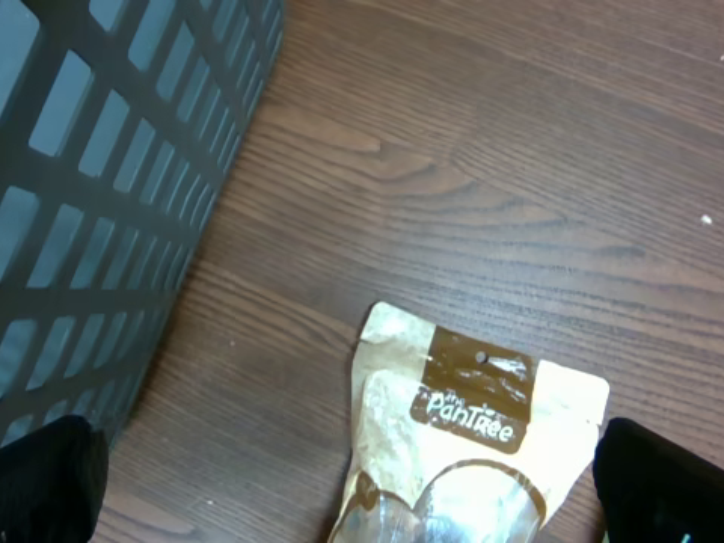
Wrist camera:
Query: Calculate the gripper-frame translation, excluding approach, that aligns the gripper with the dark grey slatted basket at (52, 112).
Result: 0.071 metres to the left / 0.055 metres up
Query: Would moving the gripper 0.1 metres in its pointing direction leave it still before the dark grey slatted basket at (52, 112)?
Result: no
